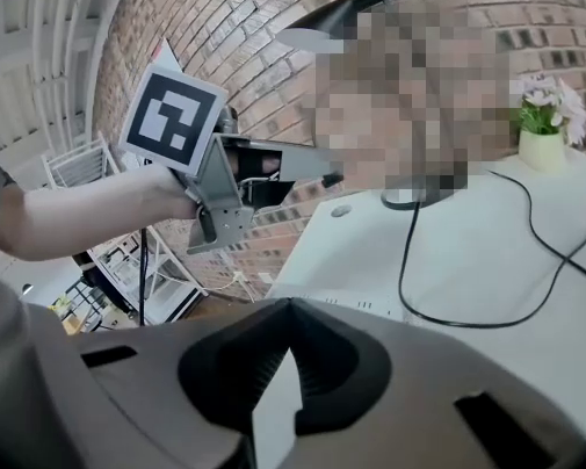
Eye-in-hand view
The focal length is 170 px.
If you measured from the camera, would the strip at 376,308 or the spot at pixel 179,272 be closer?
the strip at 376,308

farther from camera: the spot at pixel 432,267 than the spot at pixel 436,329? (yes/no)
yes

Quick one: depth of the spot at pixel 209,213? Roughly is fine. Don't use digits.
one hundred forty-four millimetres

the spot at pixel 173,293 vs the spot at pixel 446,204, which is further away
the spot at pixel 173,293

